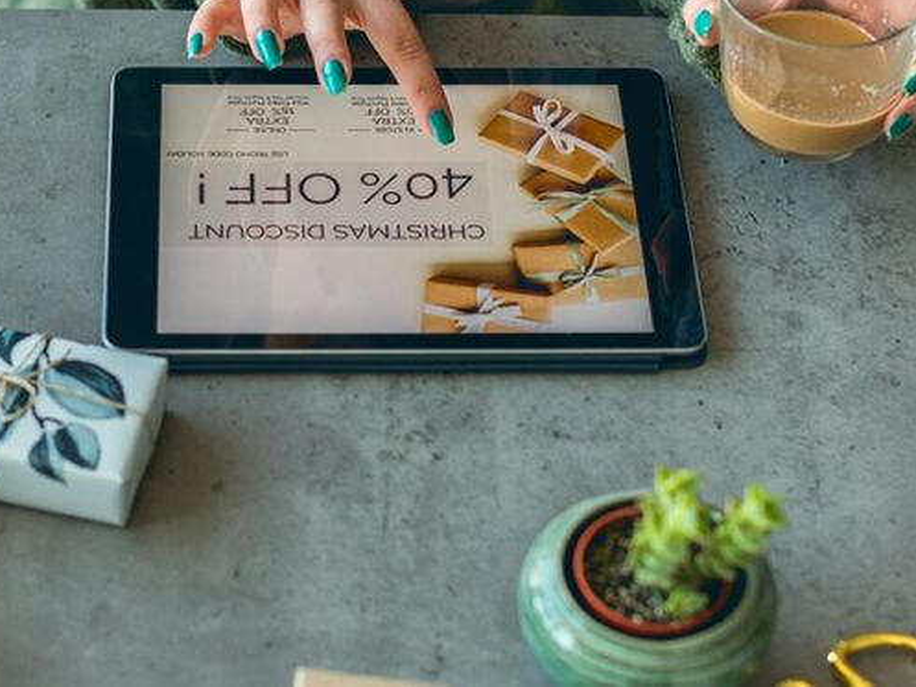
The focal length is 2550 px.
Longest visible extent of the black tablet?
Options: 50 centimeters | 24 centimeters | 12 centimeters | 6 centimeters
24 centimeters
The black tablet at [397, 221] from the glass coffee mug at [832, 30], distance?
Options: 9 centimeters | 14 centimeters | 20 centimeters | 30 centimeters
20 centimeters
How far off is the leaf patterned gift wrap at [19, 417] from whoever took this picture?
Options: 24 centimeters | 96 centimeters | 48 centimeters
96 centimeters
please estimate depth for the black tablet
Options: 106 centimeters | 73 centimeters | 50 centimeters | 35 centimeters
106 centimeters
